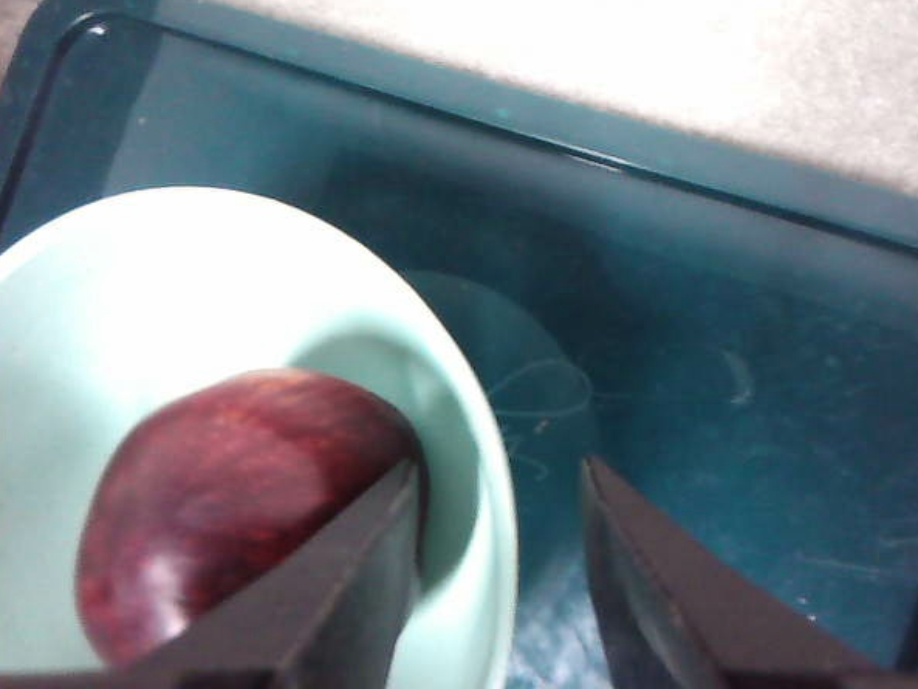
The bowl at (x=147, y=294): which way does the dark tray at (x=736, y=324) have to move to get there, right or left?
left
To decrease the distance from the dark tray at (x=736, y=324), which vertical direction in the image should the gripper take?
up
